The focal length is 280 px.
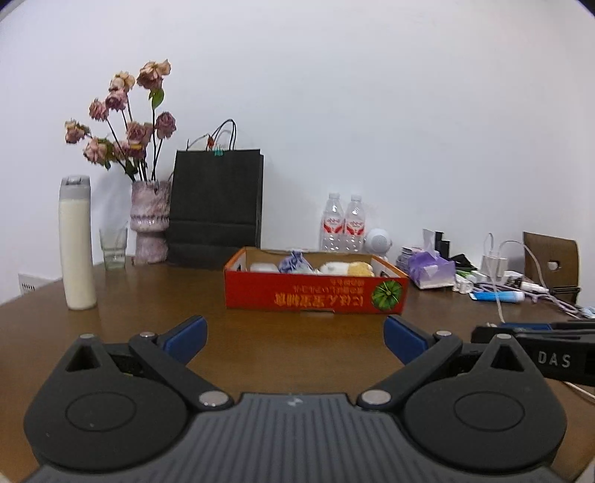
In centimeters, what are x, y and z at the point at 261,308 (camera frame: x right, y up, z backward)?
(-5.9, -10.2, -46.6)

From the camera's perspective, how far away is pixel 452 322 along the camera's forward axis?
0.43 m

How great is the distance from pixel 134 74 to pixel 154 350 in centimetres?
107.2

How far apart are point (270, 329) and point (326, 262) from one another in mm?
313

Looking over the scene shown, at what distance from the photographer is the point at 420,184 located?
0.81 m

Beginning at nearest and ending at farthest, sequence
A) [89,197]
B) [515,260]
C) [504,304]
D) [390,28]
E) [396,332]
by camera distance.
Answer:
[396,332] → [89,197] → [504,304] → [390,28] → [515,260]

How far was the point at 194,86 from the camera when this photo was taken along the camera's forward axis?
2.454 feet

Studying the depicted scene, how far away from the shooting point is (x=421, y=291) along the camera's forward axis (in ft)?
2.03

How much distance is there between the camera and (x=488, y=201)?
821 mm

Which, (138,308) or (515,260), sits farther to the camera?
(515,260)

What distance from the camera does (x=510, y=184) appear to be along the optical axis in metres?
0.81

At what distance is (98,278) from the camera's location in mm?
535

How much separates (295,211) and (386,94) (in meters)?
0.49

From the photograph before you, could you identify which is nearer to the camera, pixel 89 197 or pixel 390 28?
pixel 89 197

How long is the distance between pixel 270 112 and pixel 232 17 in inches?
16.97

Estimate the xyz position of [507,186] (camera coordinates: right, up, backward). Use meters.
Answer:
(0.802, 0.239, -0.812)

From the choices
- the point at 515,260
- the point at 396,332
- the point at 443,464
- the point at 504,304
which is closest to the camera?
the point at 443,464

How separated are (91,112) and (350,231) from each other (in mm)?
830

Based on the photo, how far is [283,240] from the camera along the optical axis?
83.7cm

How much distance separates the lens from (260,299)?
1.511 feet

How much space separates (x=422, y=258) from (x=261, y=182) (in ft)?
1.58

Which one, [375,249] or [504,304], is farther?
[375,249]

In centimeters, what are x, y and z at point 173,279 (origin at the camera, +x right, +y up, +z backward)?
(-28.4, -6.9, -59.8)
